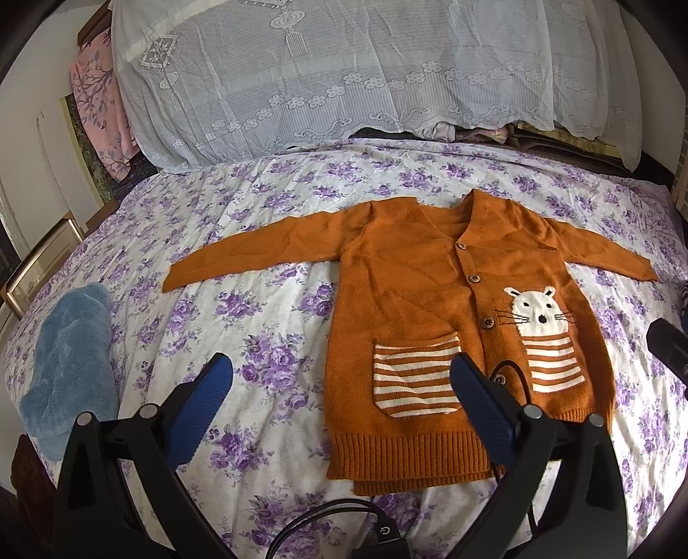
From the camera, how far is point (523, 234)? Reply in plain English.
I'd estimate 31.9 cm.

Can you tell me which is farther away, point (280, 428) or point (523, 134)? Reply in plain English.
The more distant is point (523, 134).

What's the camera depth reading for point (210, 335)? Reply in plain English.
Roughly 25.7 cm.

